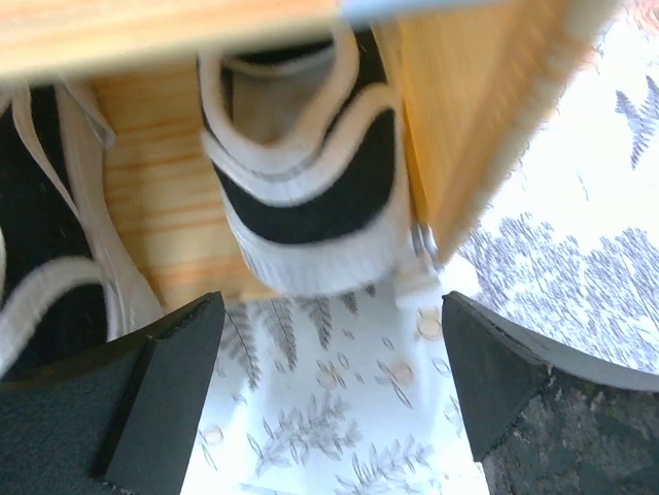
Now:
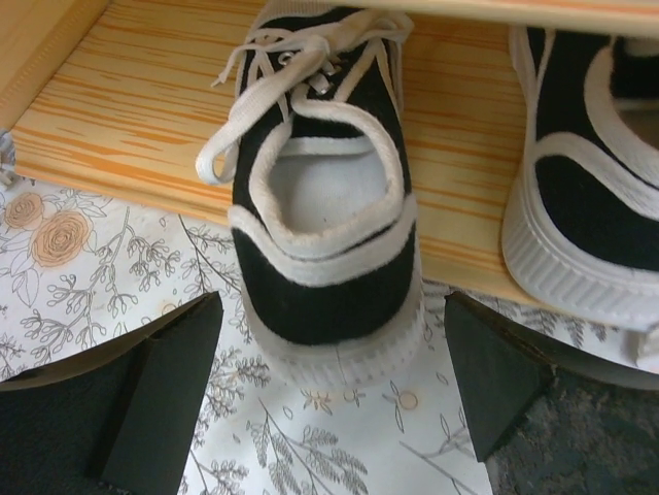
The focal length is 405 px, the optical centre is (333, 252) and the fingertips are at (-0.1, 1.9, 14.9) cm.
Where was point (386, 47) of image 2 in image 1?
[32, 92]
